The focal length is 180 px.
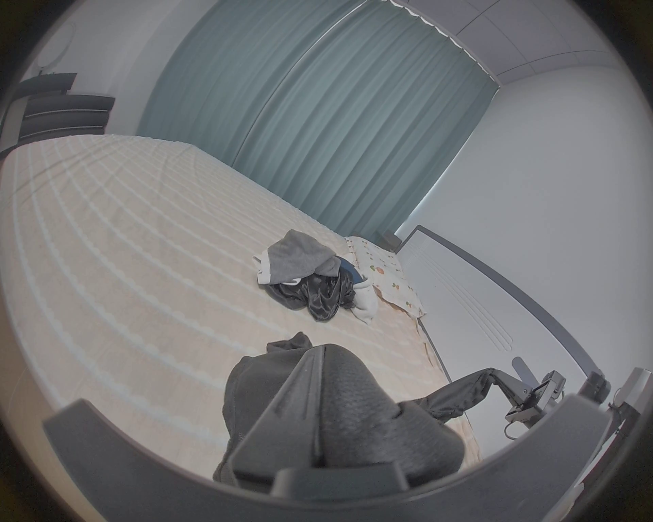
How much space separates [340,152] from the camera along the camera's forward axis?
1.415 meters

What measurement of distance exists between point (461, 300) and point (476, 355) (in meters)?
0.267

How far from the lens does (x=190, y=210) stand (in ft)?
1.573

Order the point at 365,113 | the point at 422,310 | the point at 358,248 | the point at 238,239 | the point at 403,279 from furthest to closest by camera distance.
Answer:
the point at 365,113
the point at 358,248
the point at 403,279
the point at 422,310
the point at 238,239

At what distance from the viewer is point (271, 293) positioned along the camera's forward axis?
432mm

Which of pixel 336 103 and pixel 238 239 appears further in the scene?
pixel 336 103

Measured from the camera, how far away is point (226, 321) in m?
0.298

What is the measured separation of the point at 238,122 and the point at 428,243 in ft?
6.353

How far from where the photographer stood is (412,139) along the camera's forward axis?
4.348 ft

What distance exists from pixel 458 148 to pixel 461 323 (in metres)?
1.716

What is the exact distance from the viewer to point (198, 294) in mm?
302

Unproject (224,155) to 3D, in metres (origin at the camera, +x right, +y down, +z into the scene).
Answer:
(-0.985, -1.030, 1.425)

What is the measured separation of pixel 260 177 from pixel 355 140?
0.938 m

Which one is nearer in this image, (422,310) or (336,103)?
(422,310)

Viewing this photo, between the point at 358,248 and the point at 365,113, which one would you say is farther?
the point at 365,113

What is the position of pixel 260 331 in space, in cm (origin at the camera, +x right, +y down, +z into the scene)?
(-13.1, 14.3, 33.0)

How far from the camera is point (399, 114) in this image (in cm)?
122.8

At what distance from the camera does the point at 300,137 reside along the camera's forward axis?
1368 mm

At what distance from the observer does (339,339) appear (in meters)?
0.446

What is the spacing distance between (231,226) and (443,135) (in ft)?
6.383

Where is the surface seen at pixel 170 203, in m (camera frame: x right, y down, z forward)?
(-0.497, -0.185, 0.435)

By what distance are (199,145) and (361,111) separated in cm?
161.7

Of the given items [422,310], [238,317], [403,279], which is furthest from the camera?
[403,279]
